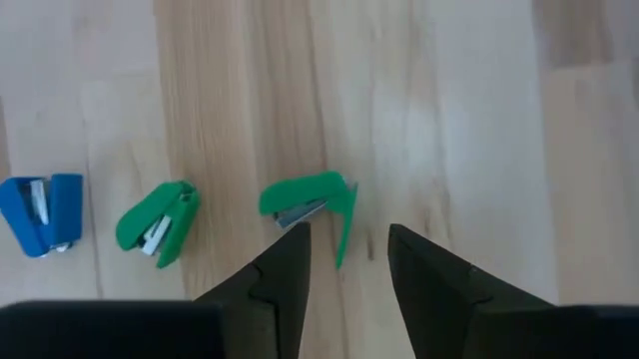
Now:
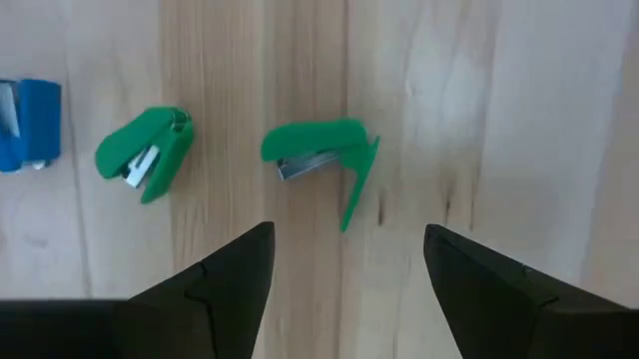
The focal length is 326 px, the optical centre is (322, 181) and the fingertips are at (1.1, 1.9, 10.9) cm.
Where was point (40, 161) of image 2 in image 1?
[64, 243]
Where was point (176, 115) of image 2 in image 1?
[183, 187]
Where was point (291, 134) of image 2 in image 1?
[283, 188]
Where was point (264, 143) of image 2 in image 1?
[260, 200]
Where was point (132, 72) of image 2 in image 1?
[143, 157]
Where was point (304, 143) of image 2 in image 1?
[295, 194]
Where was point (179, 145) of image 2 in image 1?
[187, 212]
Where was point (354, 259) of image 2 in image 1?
[353, 295]
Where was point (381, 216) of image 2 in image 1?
[371, 252]
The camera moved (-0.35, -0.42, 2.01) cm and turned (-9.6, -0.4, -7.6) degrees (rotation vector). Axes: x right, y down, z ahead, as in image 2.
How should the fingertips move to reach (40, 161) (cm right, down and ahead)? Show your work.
Same point in image 1: (64, 243)
Lens distortion: small
With the camera's turn undone = (64, 243) rotated by (9.6, 0.4, 7.6) degrees = (68, 154)
Parallax in x = 68 - 40 = 28 px
Pixels from centre = 68 - 322 = -254 px
Depth = (focal length * move right - pixels from centre * move ahead) / parallax = (326 * (-0.35) - (-254) * 2.01) / 28 = (-114.1 - (-510.54)) / 28 = 396.44 / 28 = 14.2 cm
Right of the camera = (x - centre x) * depth / focal length = (40 - 322) * 14.2 / 326 = -12.3 cm
Down from the camera = (y - centre y) * depth / focal length = (161 - 181) * 14.2 / 326 = -0.9 cm
From the fingertips = (right, down, depth) - fingertips = (-12.3, -0.9, 14.2) - (1.1, 1.9, 10.9) = (-13.4, -2.8, 3.3) cm
Is that point where the fingertips would close? no
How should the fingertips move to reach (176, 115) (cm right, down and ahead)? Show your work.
Same point in image 1: (183, 187)
Lens distortion: small
With the camera's turn undone = (183, 187) rotated by (9.6, 0.4, 7.6) degrees = (188, 114)
Parallax in x = 188 - 176 = 12 px
Pixels from centre = 188 - 322 = -134 px
Depth = (focal length * move right - pixels from centre * move ahead) / parallax = (326 * (-0.35) - (-134) * 2.01) / 12 = (-114.1 - (-269.34)) / 12 = 155.24 / 12 = 12.9 cm
Right of the camera = (x - centre x) * depth / focal length = (176 - 322) * 12.9 / 326 = -5.8 cm
Down from the camera = (y - centre y) * depth / focal length = (115 - 181) * 12.9 / 326 = -2.6 cm
From the fingertips = (right, down, depth) - fingertips = (-5.8, -2.6, 12.9) - (1.1, 1.9, 10.9) = (-6.9, -4.5, 2.0) cm
Is that point where the fingertips would close? no
